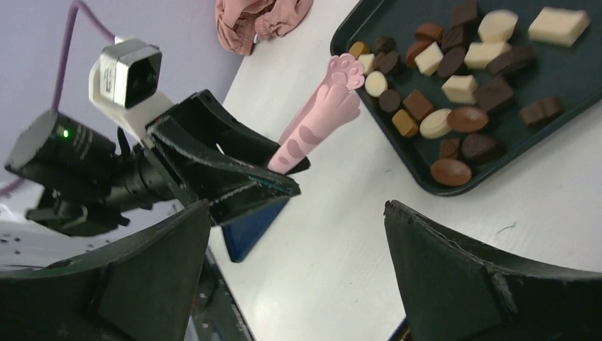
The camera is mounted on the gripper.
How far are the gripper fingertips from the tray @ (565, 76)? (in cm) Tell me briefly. The distance from the fingertips to the tray @ (565, 76) is 26 centimeters.
